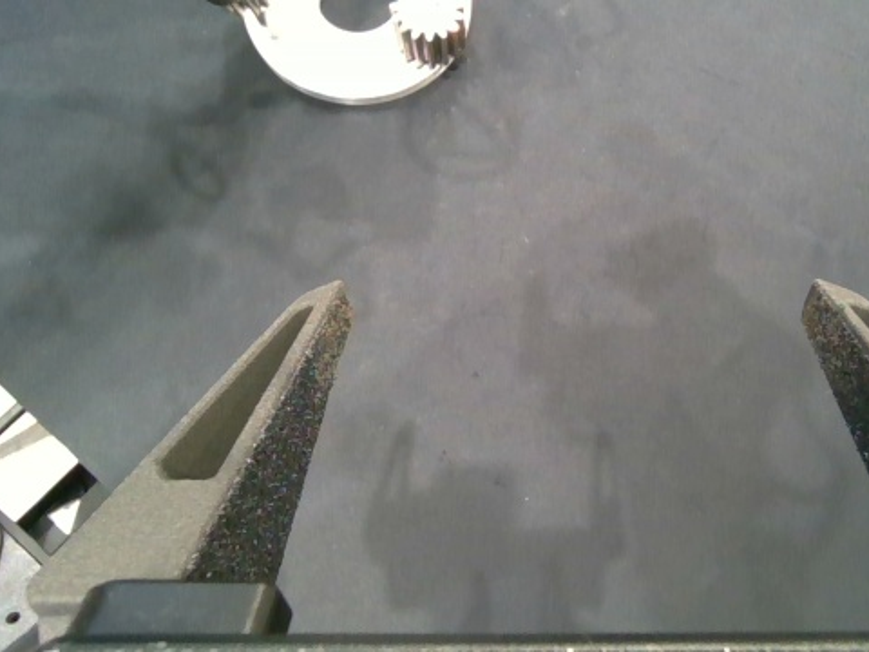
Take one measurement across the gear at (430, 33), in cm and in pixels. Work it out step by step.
Real size ~ 3.9 cm
Edge pixels: (397, 33), (466, 33)
Size in pixels = 466 - 397 = 69 px
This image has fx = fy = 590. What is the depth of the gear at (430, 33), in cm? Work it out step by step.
Depth = focal length * real size / size in pixels = 590 * 3.9 / 69 = 33.3 cm
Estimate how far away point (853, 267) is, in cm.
34.5
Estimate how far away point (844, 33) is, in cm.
38.2
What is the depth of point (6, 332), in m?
0.313
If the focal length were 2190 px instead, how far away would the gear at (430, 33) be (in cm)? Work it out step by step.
Depth = focal length * real size / size in pixels = 2190 * 3.9 / 69 = 123.8 cm
